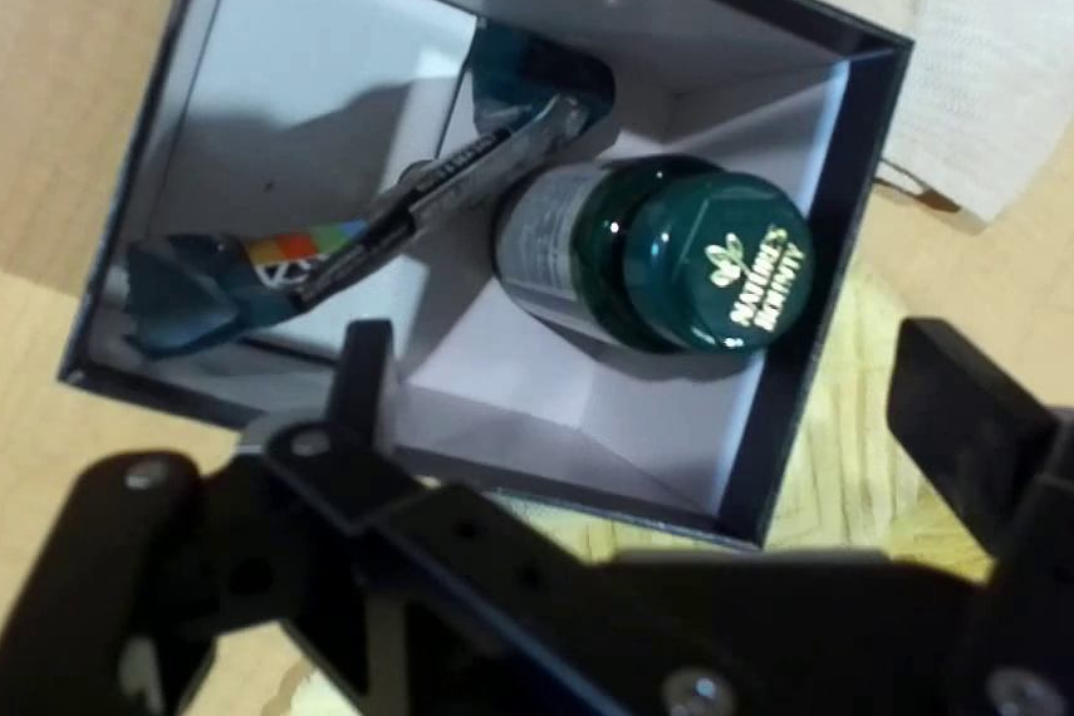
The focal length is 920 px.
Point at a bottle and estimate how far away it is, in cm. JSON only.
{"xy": [652, 246], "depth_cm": 19.6}
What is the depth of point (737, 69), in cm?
25.4
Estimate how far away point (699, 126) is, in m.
0.28
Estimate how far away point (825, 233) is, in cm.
21.2
